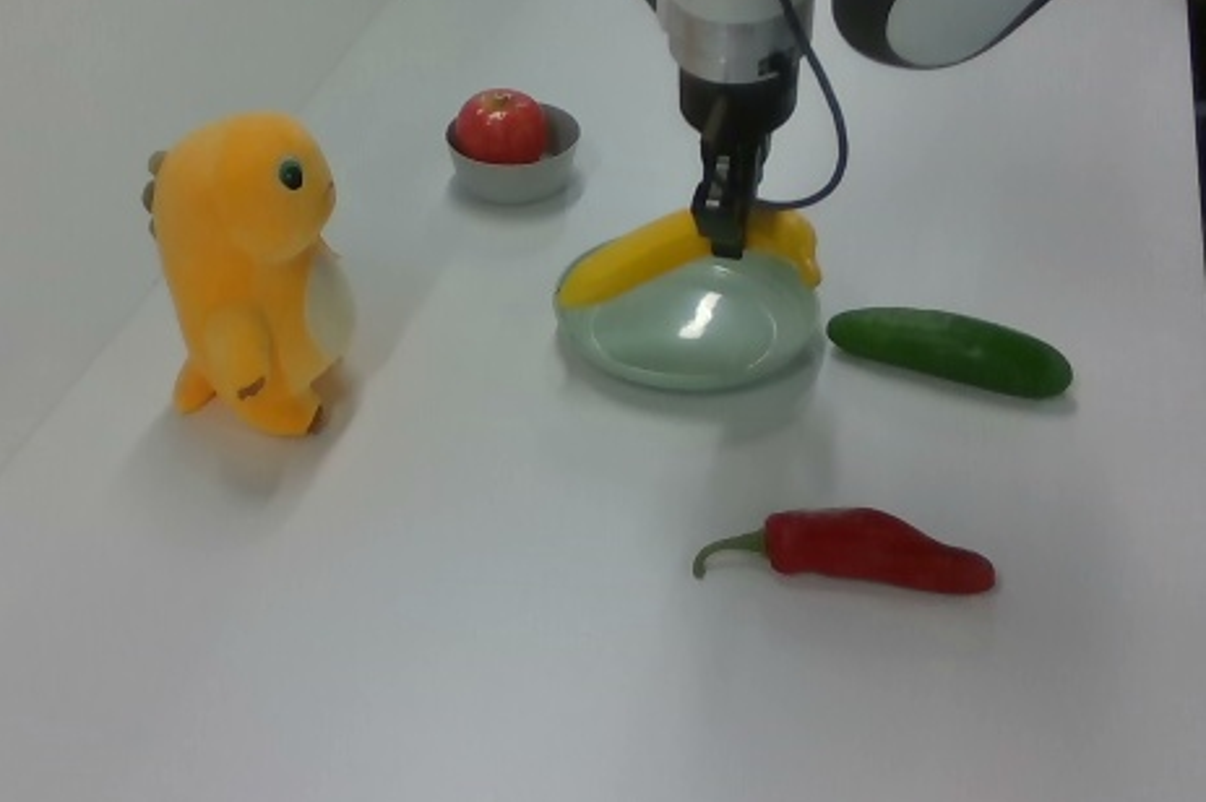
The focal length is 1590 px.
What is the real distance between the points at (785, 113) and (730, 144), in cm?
3.9
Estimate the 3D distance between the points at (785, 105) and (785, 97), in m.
0.007
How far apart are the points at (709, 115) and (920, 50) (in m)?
0.185
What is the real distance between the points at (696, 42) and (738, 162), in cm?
10.3
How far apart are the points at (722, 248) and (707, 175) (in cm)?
6.7
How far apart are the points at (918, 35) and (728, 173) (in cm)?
21.5
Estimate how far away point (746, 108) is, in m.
0.993
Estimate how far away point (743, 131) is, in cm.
100.8
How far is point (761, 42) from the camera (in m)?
0.945
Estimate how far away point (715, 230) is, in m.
1.073
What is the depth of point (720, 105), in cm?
99.7
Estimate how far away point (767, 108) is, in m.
0.996
